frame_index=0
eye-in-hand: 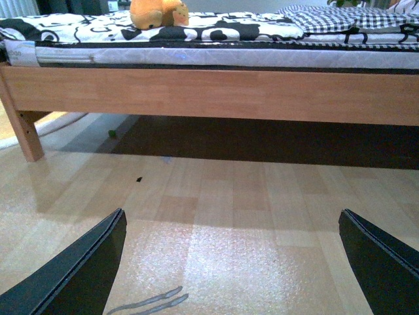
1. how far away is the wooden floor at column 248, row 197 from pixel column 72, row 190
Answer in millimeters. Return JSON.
{"result_mm": 675}
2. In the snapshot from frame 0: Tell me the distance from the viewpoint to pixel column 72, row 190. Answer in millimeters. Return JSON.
{"result_mm": 998}
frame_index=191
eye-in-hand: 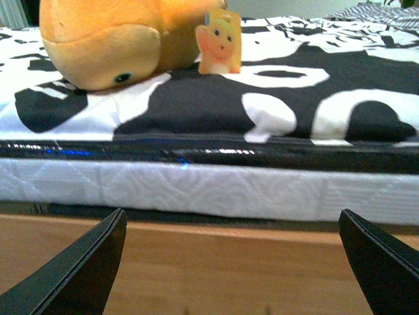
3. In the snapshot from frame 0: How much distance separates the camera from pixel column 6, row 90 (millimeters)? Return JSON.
{"result_mm": 970}
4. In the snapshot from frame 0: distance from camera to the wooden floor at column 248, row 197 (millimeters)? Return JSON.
{"result_mm": 958}
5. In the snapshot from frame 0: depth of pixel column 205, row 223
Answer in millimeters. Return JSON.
{"result_mm": 847}
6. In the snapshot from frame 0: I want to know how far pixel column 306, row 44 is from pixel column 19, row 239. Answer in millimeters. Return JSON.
{"result_mm": 1086}
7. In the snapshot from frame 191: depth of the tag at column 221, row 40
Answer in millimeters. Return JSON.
{"result_mm": 247}
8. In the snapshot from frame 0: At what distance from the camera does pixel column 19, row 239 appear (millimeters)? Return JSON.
{"result_mm": 781}
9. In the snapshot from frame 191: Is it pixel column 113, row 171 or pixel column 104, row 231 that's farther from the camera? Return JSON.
{"result": "pixel column 113, row 171"}
